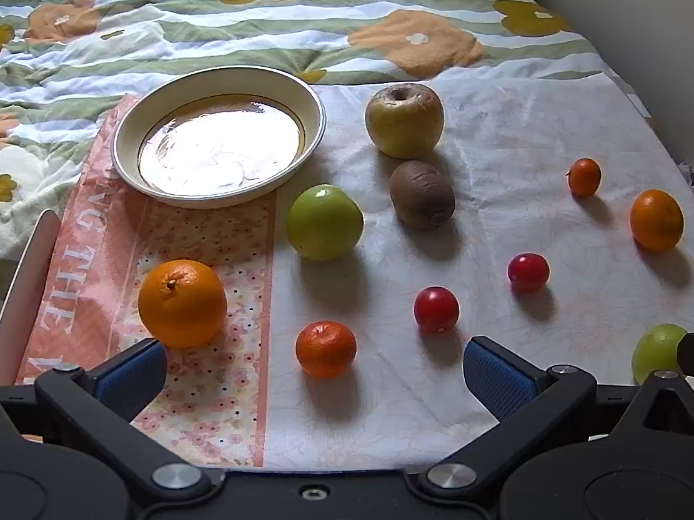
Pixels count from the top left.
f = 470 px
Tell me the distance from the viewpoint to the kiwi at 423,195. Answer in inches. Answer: Roughly 14.3 inches.
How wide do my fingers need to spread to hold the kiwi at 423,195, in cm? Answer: Around 5.1 centimeters, I'd say.
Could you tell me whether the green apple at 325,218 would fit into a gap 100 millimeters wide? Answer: yes
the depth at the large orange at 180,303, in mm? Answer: About 289 millimeters.
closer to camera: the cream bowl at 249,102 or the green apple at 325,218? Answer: The green apple, it seems.
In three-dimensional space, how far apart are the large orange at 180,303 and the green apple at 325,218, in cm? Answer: It's about 11.8 centimeters.
